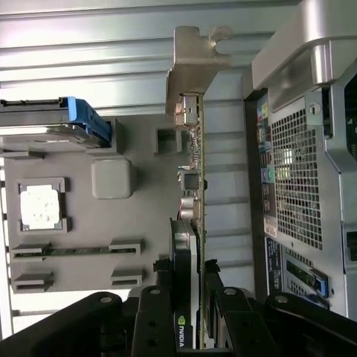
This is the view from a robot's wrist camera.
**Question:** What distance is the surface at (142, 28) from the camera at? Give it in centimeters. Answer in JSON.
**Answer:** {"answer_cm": 35.5}

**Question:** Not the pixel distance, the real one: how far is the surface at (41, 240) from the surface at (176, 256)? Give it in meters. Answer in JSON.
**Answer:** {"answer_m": 0.267}

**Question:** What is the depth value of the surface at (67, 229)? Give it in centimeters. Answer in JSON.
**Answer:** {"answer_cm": 33.9}

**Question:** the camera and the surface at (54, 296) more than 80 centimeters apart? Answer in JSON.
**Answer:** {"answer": false}

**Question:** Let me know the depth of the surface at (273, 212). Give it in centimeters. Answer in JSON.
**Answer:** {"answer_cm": 31.8}

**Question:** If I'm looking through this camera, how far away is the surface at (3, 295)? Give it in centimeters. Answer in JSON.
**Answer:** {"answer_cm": 35.3}

